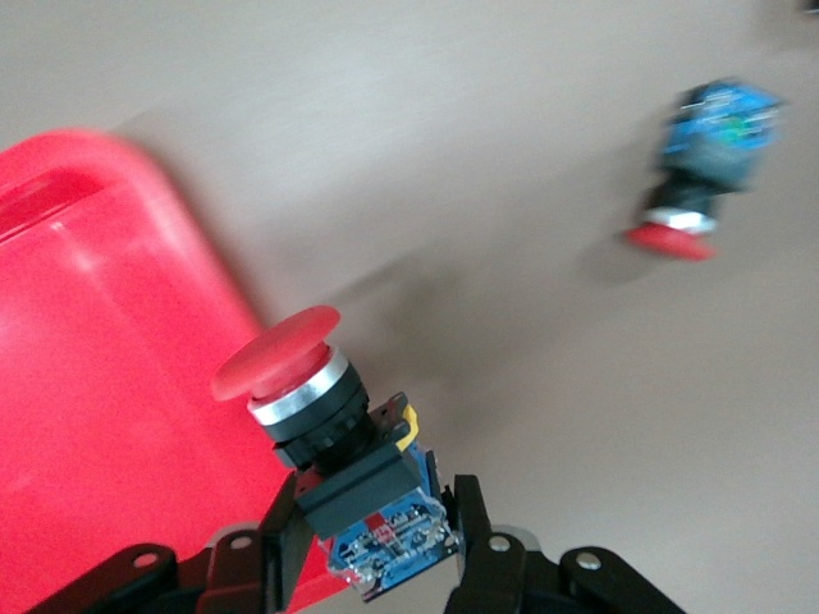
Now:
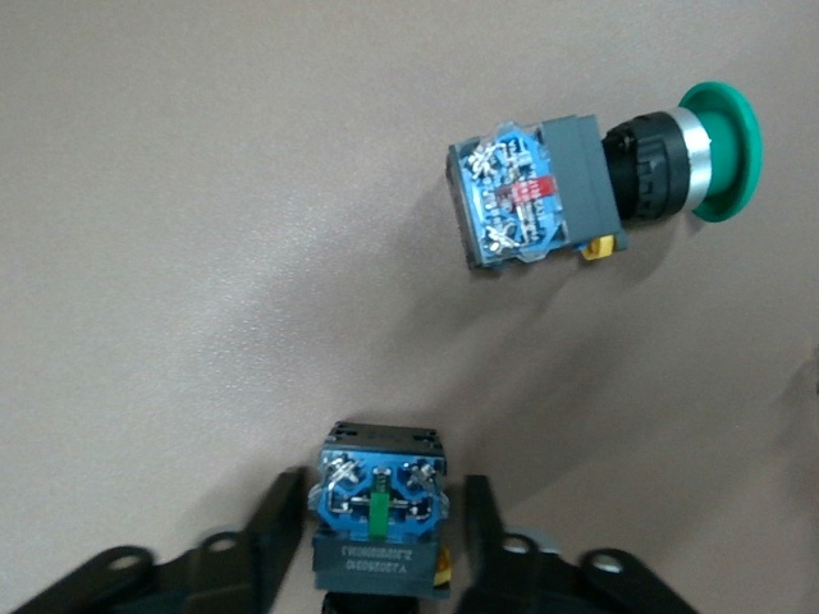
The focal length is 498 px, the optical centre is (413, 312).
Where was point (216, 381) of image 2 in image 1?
[625, 38]
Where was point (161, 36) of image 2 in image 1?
out of view
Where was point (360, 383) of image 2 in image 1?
[707, 67]
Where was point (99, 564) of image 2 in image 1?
on the gripper
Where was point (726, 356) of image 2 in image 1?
out of view
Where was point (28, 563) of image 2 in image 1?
[476, 124]
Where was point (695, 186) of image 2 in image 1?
out of view
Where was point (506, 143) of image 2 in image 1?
out of view
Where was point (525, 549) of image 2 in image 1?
on the gripper
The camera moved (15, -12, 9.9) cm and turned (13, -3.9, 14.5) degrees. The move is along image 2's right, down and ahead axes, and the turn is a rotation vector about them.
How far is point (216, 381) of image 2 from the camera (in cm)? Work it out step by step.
Match in image 1: (625, 38)
Lens distortion: small
Without the rotation = (625, 38) rotated by (-13, 3.9, -14.5) degrees = (585, 122)
Disparity in x = 585 - 216 = 369 px
Pixels from centre = 585 - 413 = 172 px
Depth = (focal length × move right - pixels from centre × move ahead) / disparity = (498 × 15 - 172 × 9.9) / 369 = (7470 - 1702.8) / 369 = 5767.2 / 369 = 15.6 cm
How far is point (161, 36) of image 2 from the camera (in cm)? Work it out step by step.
Match in image 1: out of view, so can't triangulate
Depth by eye ≈ 15.0 cm
